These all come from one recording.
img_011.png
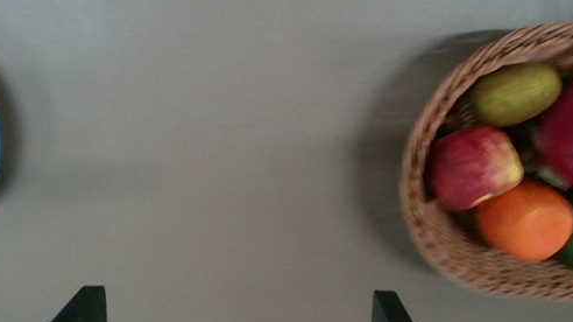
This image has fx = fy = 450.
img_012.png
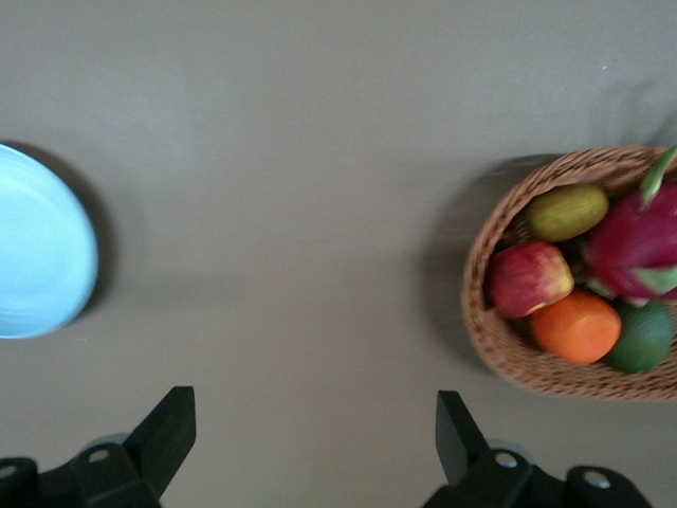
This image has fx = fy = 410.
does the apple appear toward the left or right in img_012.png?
right
